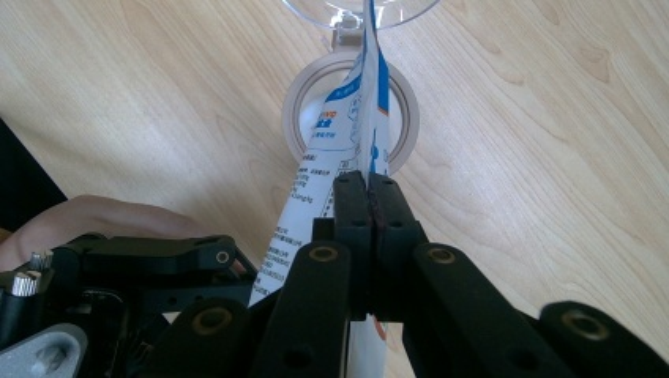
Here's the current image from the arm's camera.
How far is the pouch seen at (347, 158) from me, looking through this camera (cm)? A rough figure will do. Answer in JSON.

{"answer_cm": 16}

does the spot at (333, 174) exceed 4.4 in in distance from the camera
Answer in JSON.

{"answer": true}

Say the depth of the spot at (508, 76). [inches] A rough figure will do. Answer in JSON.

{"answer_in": 12}

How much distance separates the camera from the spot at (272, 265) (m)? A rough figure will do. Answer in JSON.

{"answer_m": 0.14}

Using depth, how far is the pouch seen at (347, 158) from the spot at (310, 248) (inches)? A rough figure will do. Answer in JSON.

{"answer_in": 3}

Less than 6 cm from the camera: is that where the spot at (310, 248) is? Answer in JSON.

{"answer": false}

